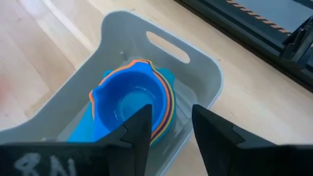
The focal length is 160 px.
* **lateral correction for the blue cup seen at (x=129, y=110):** Left
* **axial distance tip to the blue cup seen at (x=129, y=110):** 2 inches
